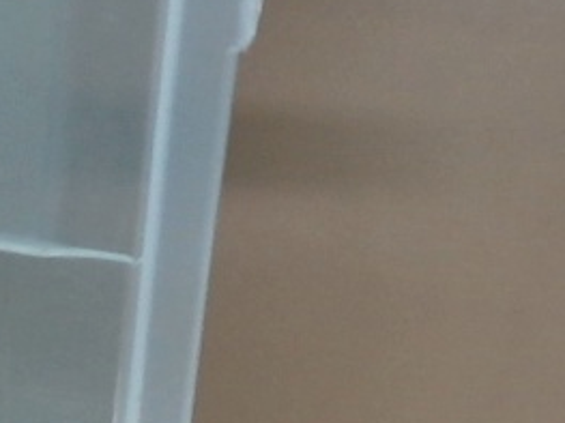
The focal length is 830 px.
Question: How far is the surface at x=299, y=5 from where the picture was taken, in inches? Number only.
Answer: 13.1

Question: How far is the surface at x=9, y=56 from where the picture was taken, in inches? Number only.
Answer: 13.3

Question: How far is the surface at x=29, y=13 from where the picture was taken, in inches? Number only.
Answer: 13.0

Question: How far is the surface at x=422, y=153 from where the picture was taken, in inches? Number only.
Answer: 13.9

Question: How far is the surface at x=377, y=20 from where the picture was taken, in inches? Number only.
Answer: 13.1

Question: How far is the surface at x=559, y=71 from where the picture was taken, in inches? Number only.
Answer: 13.2

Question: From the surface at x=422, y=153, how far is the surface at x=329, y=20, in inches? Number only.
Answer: 2.7

